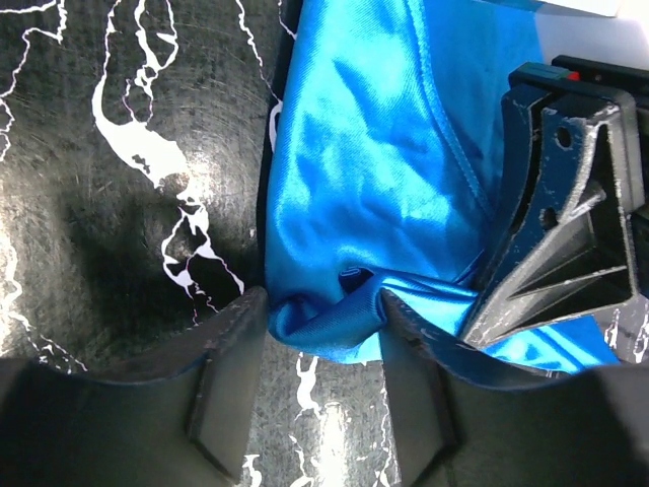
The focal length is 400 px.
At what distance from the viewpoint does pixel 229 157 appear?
5.36 inches

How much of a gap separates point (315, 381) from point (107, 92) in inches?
5.30

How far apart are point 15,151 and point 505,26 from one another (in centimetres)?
20.4

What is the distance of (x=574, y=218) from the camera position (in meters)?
0.156

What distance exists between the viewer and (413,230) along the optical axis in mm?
180

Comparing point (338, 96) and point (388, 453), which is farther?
point (388, 453)

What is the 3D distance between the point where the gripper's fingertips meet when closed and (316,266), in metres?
0.013

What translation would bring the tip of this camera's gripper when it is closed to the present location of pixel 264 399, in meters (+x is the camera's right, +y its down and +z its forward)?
(-0.024, 0.043, 0.014)

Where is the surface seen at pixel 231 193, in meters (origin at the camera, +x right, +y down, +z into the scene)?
(-0.033, -0.019, 0.139)

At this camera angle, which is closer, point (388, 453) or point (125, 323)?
point (125, 323)

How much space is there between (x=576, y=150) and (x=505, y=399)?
0.382ft

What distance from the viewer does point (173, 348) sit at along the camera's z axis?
3.37 inches

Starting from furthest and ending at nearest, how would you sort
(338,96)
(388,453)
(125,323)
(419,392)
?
(388,453)
(338,96)
(125,323)
(419,392)

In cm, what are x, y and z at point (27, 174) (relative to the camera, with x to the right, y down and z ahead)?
(-8.3, -2.0, 10.8)

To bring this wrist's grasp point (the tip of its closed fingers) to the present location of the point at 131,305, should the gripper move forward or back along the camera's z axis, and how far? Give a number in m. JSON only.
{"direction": "back", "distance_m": 0.020}

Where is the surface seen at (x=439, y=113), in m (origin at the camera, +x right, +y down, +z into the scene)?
(0.050, -0.059, 0.173)

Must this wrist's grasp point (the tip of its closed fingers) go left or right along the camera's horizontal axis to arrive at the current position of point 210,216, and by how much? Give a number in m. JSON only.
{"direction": "left", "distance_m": 0.038}

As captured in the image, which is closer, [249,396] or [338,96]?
[249,396]

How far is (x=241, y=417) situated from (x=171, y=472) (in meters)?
0.045

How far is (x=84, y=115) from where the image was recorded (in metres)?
0.112

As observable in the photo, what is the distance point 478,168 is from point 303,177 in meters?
0.095

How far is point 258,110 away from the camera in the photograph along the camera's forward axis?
0.452 feet

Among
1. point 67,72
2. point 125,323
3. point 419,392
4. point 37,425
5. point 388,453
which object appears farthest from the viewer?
point 388,453

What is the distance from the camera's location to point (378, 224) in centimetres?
17.0

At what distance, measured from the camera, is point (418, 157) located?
6.90 inches

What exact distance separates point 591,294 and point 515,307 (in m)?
0.035

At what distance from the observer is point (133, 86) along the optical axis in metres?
0.117
